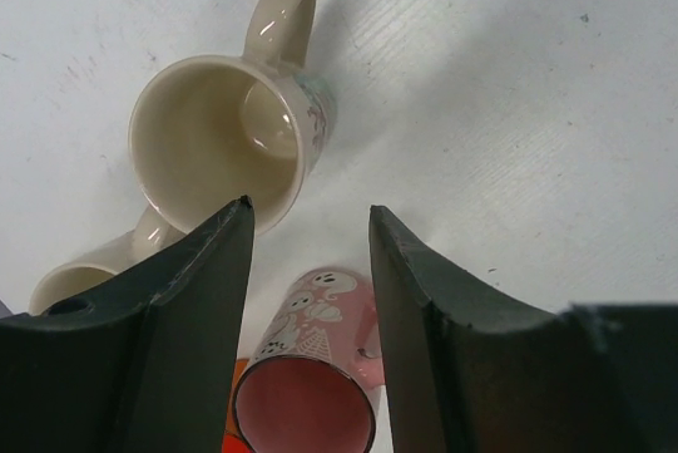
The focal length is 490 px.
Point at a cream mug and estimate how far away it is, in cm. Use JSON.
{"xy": [224, 127], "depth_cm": 33.4}
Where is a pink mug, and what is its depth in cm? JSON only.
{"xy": [311, 380], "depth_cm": 37.5}
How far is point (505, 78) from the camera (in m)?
0.333
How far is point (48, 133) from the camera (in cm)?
41.5
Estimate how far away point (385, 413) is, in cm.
41.1
